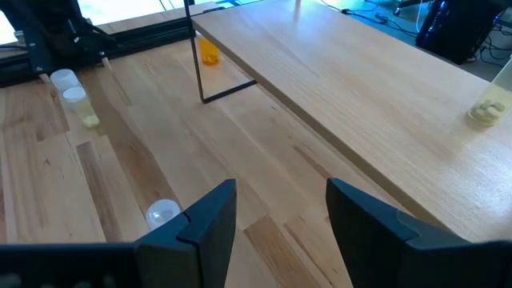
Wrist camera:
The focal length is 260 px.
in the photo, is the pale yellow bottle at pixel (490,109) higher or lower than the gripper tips higher
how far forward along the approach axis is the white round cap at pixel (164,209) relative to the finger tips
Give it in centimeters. 11.8
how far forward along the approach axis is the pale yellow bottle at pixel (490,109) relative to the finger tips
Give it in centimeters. 12.0
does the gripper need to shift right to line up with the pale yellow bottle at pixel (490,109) yes
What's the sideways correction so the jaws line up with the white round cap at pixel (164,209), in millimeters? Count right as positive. -105
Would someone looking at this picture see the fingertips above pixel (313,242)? yes
